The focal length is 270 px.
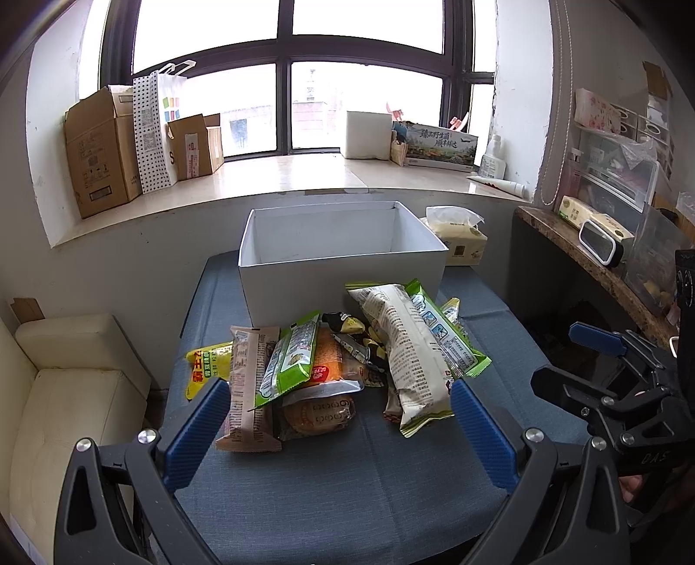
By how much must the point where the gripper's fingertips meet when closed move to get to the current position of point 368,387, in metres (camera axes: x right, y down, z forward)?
(0.032, 0.073, 0.189)

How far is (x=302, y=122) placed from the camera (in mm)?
888

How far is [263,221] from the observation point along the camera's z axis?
47.5cm

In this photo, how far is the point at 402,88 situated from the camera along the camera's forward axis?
0.848m

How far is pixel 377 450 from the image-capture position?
10.06 inches

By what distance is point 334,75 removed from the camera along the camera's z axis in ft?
2.554

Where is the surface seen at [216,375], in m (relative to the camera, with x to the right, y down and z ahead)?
(-0.163, 0.096, 0.308)

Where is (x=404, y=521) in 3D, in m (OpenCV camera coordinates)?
(0.061, 0.217, 0.191)

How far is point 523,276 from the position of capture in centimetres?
82.9

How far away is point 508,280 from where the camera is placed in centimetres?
82.4

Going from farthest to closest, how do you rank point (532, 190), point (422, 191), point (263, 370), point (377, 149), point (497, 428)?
point (377, 149)
point (532, 190)
point (422, 191)
point (263, 370)
point (497, 428)

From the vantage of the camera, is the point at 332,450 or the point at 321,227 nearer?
the point at 332,450

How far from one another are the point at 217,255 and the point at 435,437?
55.8cm

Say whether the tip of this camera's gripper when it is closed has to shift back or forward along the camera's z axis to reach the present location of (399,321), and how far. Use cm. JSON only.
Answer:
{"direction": "forward", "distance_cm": 13.0}

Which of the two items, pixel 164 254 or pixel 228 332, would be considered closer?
pixel 228 332

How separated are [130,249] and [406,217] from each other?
64.2 centimetres

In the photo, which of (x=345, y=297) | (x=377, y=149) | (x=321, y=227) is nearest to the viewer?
(x=345, y=297)

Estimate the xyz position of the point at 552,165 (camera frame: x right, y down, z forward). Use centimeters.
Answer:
(64.4, -41.7, 54.7)

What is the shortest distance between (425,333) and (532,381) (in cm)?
14.5

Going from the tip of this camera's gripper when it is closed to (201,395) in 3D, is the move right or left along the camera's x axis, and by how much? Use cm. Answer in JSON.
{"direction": "left", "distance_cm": 5.5}

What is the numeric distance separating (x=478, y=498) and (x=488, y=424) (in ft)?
0.759

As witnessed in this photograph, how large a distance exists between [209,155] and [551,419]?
1031 millimetres

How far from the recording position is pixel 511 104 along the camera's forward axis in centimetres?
57.8

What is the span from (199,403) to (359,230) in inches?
19.15

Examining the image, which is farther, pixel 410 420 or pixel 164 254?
pixel 164 254

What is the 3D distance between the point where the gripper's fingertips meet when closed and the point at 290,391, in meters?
0.148

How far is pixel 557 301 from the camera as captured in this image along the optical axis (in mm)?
1004
